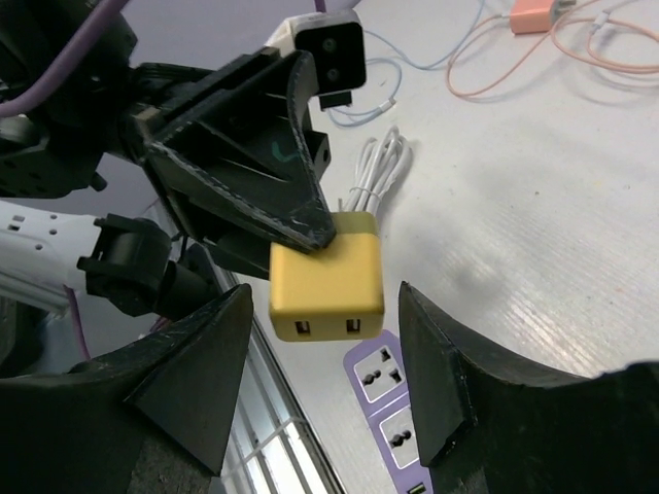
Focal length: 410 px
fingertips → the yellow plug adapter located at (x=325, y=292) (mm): 11
